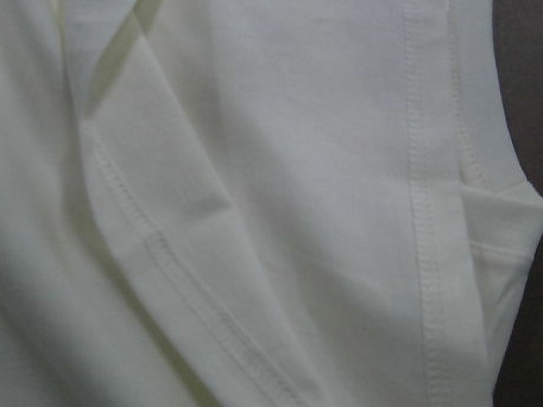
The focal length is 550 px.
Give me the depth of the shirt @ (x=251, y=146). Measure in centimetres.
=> Estimated at 23.2 centimetres.
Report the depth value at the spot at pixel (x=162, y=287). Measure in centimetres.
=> About 21.3 centimetres.
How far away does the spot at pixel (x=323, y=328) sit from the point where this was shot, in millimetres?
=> The camera is 220 millimetres from the spot at pixel (x=323, y=328).
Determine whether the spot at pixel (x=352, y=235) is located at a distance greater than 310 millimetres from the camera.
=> No.
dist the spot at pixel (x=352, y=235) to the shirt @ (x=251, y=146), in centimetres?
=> ~5.6 centimetres
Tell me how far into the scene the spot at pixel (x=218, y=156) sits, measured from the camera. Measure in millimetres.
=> That's 233 millimetres.
